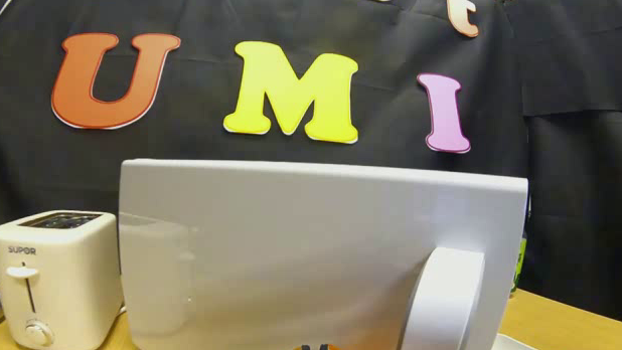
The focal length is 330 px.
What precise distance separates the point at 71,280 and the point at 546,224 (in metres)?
1.273

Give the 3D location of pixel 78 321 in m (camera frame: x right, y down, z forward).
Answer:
(-0.249, 0.164, 0.238)

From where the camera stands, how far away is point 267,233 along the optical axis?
16.8 cm

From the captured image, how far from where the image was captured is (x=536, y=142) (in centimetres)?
95.9

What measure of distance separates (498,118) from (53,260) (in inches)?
47.87

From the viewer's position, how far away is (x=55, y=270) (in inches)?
8.91

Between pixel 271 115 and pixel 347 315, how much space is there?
2.200 feet

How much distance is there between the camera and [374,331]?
0.439ft

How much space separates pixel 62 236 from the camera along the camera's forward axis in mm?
247

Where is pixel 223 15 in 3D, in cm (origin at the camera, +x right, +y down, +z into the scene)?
(-22.9, -48.5, 73.5)

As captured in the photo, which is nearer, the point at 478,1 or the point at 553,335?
the point at 553,335

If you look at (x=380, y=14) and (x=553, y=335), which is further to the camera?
(x=380, y=14)

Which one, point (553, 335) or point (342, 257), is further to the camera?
point (553, 335)

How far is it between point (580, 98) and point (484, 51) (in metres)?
0.422

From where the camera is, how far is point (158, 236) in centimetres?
22.4

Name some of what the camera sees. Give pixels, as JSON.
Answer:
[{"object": "curved handle", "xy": [441, 328]}]

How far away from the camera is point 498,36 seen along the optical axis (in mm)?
1041

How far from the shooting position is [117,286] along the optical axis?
371 mm
